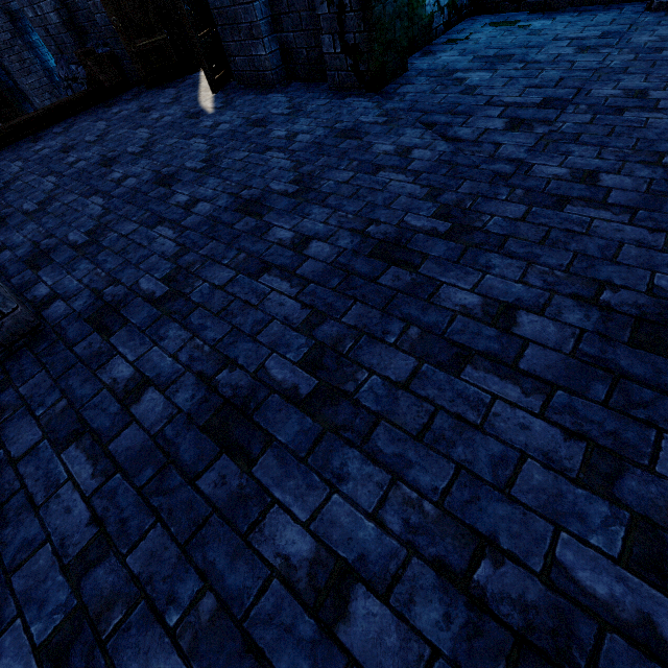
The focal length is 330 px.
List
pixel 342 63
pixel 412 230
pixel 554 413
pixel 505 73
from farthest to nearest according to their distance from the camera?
pixel 342 63
pixel 505 73
pixel 412 230
pixel 554 413

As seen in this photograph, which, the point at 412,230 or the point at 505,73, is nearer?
the point at 412,230

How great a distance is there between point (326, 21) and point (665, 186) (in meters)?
4.06

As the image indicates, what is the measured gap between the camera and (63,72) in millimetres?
8844

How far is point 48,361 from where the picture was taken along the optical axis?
2.26 metres

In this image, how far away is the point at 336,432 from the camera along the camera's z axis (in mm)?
1570

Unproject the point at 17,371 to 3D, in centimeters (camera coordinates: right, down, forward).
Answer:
(-214, 25, 226)

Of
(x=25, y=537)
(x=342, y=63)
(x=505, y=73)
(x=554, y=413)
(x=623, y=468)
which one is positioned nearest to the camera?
(x=623, y=468)

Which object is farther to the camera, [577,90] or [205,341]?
[577,90]

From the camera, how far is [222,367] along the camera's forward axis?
6.37ft

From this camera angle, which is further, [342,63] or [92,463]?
[342,63]

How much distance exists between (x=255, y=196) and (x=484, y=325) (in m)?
2.42

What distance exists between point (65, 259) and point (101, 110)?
542cm

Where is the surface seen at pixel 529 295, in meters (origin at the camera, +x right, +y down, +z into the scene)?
(1.08, -0.21, 1.85)

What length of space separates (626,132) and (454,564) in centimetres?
342

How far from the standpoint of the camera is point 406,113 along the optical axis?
3746 millimetres

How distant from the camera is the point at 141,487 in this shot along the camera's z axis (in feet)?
5.19

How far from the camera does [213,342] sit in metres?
2.08

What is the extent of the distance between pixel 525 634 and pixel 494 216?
7.33ft

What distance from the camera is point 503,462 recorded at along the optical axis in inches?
53.5

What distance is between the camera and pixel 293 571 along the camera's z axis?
126 cm

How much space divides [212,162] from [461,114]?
2.78 metres

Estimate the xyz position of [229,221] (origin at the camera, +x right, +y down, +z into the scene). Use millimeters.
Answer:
(-929, -994, 2959)
